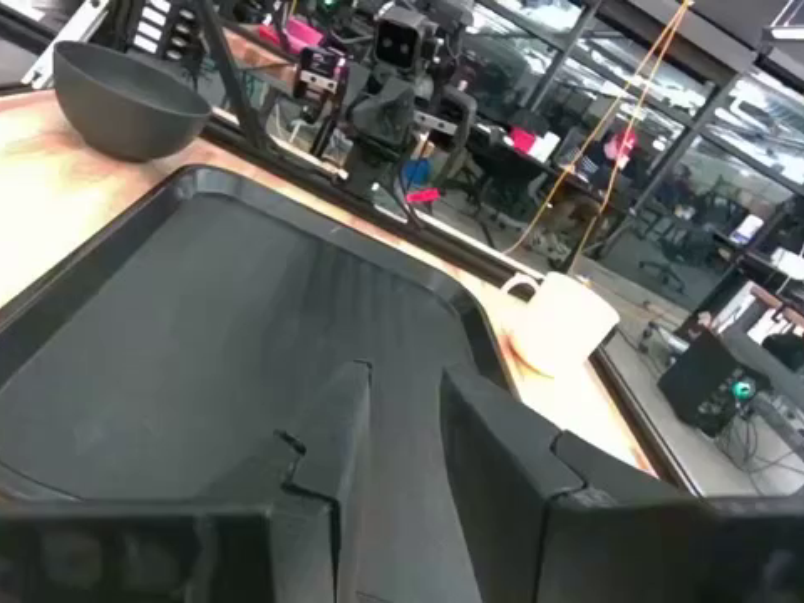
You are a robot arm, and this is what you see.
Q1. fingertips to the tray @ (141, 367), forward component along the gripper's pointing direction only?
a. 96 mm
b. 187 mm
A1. b.

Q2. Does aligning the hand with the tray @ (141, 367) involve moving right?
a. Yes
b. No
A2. b.

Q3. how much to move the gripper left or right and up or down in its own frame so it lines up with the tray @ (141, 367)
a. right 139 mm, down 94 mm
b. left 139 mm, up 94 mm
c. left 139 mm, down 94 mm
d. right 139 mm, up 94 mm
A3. c.

